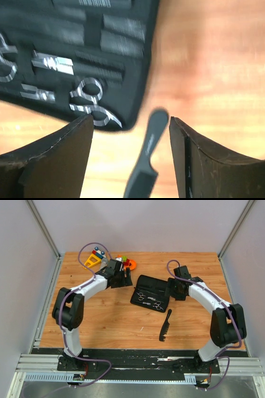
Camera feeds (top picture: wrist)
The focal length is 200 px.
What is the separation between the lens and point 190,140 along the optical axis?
9.4 centimetres

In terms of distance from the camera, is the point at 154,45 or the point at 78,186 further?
the point at 154,45

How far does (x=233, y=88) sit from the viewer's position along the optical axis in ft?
0.64

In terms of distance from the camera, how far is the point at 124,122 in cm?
22.9

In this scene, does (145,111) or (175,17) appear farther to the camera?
(145,111)

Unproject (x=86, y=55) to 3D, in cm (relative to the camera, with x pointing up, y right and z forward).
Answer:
(4.5, -4.7, 20.9)

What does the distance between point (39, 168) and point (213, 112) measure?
7.20 inches

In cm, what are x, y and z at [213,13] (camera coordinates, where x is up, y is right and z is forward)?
(7.5, 7.1, 17.3)

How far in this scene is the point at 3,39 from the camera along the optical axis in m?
0.22

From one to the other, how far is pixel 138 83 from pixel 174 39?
5.7 centimetres

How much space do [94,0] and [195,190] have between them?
16.7 cm

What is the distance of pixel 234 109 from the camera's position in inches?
8.07

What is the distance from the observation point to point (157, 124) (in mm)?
234

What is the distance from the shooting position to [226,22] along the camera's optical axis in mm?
174

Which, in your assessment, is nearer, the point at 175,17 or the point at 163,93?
the point at 175,17

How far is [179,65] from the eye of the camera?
0.654 feet

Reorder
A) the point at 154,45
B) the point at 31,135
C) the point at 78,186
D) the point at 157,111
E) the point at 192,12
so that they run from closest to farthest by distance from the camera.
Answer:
the point at 78,186 → the point at 192,12 → the point at 154,45 → the point at 157,111 → the point at 31,135

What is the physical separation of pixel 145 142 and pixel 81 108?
87mm

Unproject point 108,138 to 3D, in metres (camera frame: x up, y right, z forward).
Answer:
(-0.051, -0.030, 0.260)

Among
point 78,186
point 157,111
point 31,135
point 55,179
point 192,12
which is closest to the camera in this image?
point 55,179

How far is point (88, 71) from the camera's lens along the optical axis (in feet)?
0.70

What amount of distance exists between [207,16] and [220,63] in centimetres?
4.5

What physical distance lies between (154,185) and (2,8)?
0.901 ft
